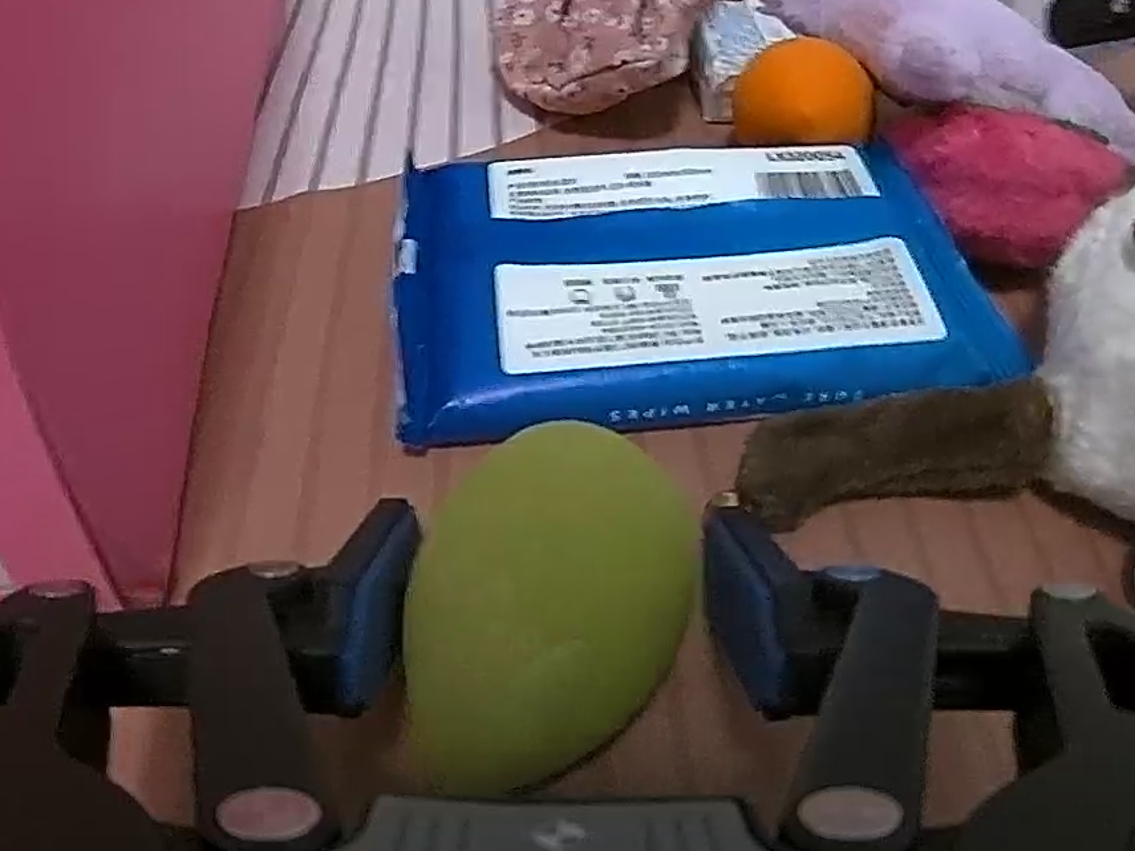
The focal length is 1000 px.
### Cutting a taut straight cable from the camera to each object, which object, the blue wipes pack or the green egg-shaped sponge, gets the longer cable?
the blue wipes pack

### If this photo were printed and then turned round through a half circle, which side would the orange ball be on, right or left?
left

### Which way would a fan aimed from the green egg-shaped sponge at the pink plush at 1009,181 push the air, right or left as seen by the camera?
right

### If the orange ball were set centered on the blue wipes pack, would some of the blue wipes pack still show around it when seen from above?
yes

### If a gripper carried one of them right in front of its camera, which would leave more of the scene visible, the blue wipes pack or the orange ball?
the orange ball

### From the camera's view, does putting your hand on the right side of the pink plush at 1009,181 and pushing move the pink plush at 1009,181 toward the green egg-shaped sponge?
yes

